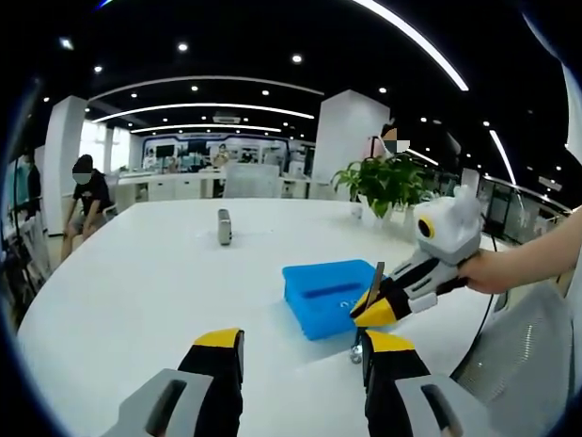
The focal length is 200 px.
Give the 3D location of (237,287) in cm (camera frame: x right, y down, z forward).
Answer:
(-9.8, 12.2, 33.2)

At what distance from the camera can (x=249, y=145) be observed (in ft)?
15.743

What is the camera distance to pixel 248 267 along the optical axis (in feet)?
1.333

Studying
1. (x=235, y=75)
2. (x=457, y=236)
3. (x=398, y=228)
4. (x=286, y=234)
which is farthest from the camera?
(x=235, y=75)

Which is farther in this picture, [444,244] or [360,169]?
[360,169]

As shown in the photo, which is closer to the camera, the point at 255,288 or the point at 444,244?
the point at 444,244

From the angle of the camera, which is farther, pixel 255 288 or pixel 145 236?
pixel 145 236

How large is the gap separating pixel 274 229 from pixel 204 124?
5114 mm

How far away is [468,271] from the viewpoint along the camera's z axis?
0.491 ft

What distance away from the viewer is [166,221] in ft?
2.078

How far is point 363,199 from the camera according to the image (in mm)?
792

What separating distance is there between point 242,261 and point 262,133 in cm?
496.5

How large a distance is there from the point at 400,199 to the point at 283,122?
4.759m

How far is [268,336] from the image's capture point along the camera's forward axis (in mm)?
231

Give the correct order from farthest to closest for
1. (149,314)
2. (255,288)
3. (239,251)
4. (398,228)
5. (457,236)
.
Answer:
(398,228)
(239,251)
(255,288)
(149,314)
(457,236)

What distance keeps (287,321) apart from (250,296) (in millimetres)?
83

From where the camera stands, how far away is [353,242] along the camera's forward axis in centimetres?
60.5

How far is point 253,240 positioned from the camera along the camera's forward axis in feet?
1.804

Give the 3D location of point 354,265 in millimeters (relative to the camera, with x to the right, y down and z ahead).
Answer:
(122, 88, 358)

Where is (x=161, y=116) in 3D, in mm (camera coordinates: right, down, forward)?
(-3588, -2873, 4070)

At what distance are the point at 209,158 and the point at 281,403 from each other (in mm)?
5267

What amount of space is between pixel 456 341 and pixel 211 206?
3.218 feet

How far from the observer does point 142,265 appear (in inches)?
13.57
